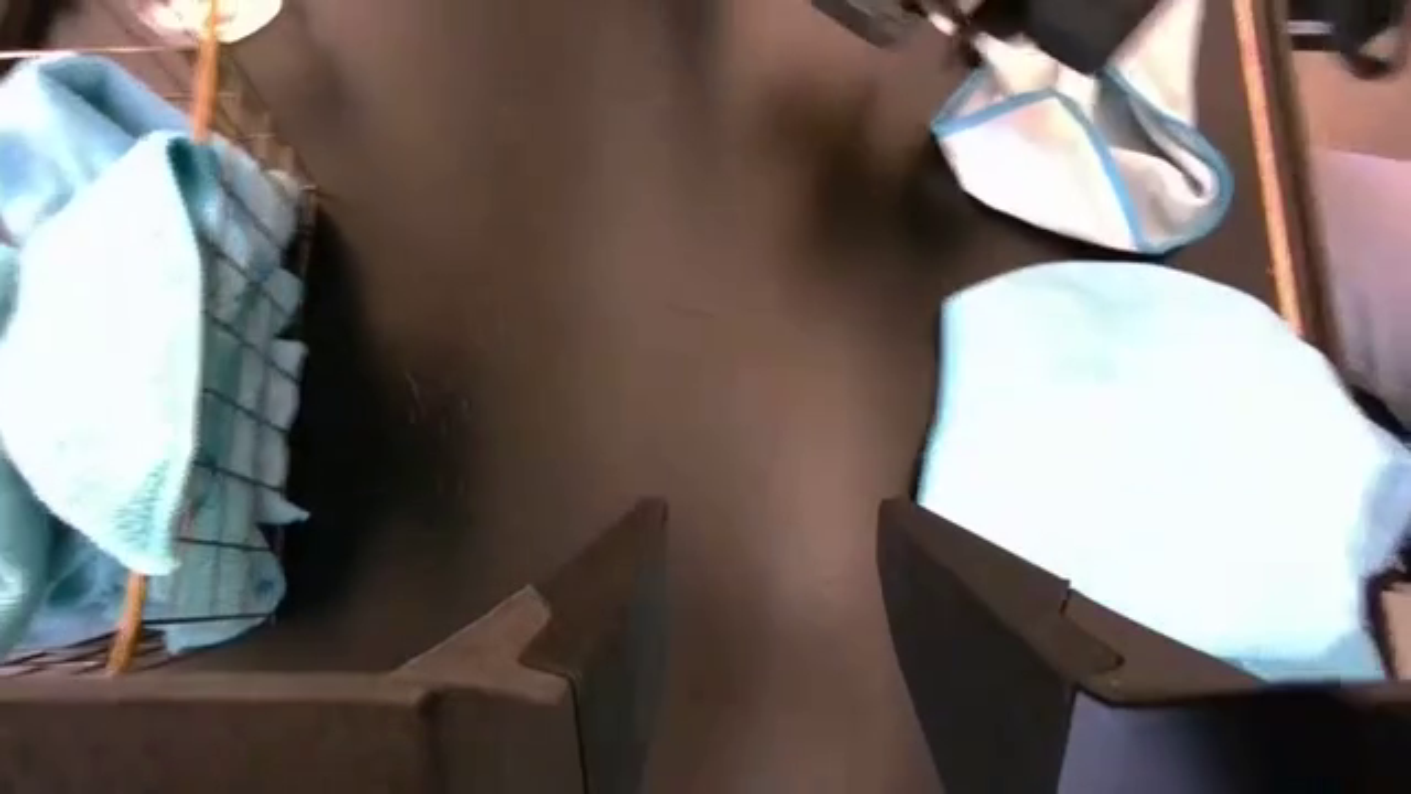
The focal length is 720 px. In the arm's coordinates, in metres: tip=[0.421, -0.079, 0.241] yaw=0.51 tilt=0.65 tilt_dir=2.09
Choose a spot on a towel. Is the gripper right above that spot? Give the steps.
Towel: at (148, 219)
Going straight down, the gripper lands at: (743, 592)
Gap right in the image ≈ -0.211 m
Gap up in the image ≈ 0.123 m
Image right, in the arm's axes = (cos(yaw), sin(yaw)) = (cos(0.51), sin(0.51)) = (0.873, 0.488)
Image up, in the arm's axes = (-sin(yaw), cos(yaw)) = (-0.488, 0.873)
Move = gap right × image right + gap up × image up = -0.211 × (0.873, 0.488) + 0.123 × (-0.488, 0.873) = (-0.244, 0.004) m
Goal = tip + move = (0.421, -0.079) + (-0.244, 0.004) = (0.177, -0.075) m
Distance to move = √((-0.244)² + 0.004²) = 0.244 m
Lined up (within 0.02 m)? 0.244 ≥ 0.02, so no
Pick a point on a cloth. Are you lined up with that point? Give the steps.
Cloth: at (1074, 146)
Going straight down, the gripper lands at: (743, 592)
Gap right in the image ≈ 0.168 m
Gap up in the image ≈ 0.212 m
Image right, in the arm's axes = (cos(yaw), sin(yaw)) = (cos(0.51), sin(0.51)) = (0.873, 0.488)
Image up, in the arm's axes = (-sin(yaw), cos(yaw)) = (-0.488, 0.873)
Move = gap right × image right + gap up × image up = 0.168 × (0.873, 0.488) + 0.212 × (-0.488, 0.873) = (0.043, 0.267) m
Goal = tip + move = (0.421, -0.079) + (0.043, 0.267) = (0.464, 0.188) m
Distance to move = √(0.043² + 0.267²) = 0.270 m
Lined up (within 0.02 m)? 0.270 ≥ 0.02, so no
